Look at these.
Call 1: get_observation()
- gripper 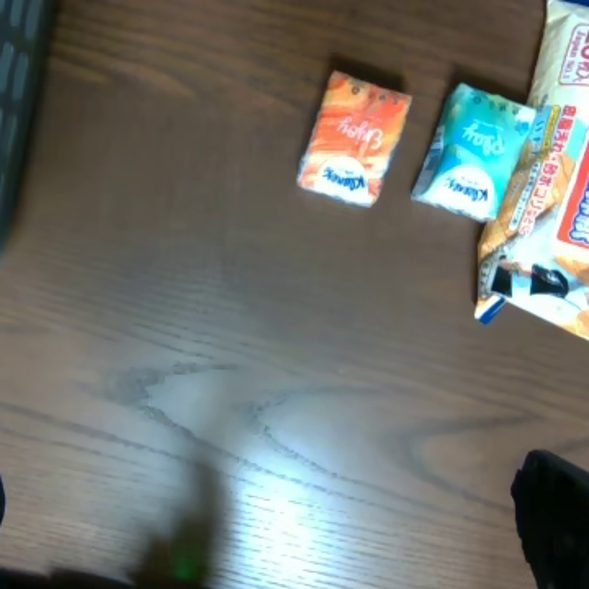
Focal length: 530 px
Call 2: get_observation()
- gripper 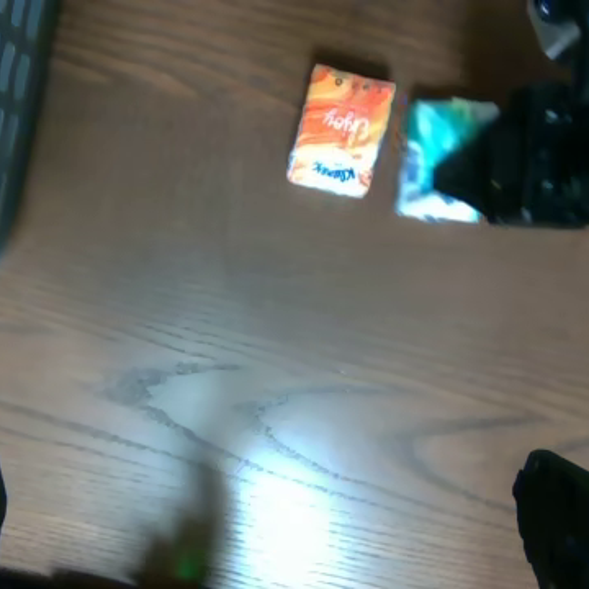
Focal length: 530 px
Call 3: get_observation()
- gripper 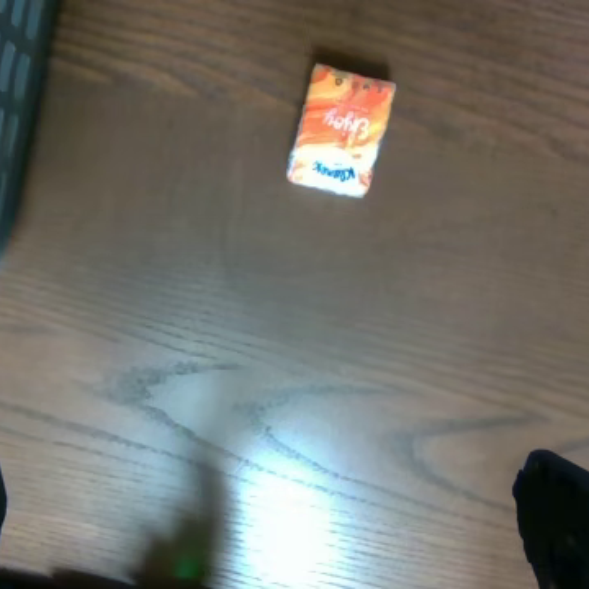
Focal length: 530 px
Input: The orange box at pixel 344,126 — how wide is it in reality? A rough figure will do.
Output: 2 inches.
